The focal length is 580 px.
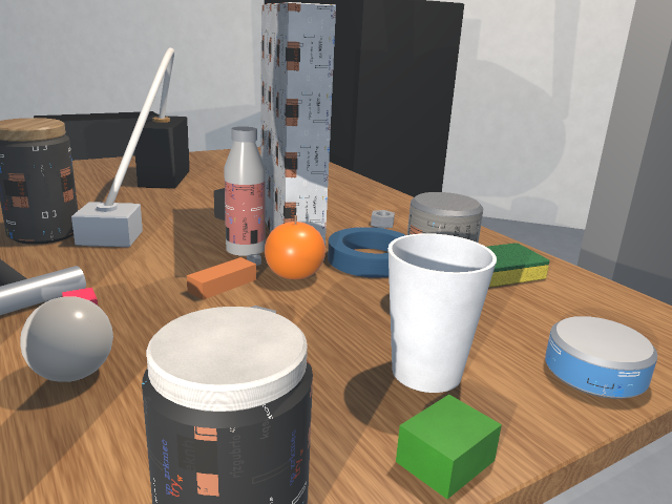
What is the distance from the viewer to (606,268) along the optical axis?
4.346 ft

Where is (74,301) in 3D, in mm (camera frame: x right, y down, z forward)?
(-203, 39, 446)

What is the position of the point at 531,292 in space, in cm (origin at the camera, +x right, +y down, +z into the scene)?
(22.3, 4.6, 66.1)

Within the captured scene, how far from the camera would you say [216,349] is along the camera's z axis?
0.958ft

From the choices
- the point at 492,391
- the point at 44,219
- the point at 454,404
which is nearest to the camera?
the point at 454,404

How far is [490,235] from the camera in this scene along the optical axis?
834 mm

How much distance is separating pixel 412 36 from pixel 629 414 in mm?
1529

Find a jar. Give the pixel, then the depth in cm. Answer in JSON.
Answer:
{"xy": [228, 408], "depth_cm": 26.7}

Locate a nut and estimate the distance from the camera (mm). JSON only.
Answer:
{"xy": [382, 218], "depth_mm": 834}

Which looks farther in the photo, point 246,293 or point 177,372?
point 246,293

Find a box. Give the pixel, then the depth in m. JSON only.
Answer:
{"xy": [296, 110], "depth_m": 0.639}

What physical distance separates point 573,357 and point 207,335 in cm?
31.7

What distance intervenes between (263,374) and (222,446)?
0.038m

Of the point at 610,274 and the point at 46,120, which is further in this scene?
the point at 610,274

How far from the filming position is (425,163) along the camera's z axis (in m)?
1.975

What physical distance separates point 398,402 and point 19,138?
1.741 feet

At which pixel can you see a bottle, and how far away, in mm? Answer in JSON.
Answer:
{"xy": [245, 194], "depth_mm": 690}

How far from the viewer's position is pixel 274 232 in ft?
2.104

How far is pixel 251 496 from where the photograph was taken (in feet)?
0.937

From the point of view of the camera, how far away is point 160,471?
0.291m

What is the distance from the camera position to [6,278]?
573 mm
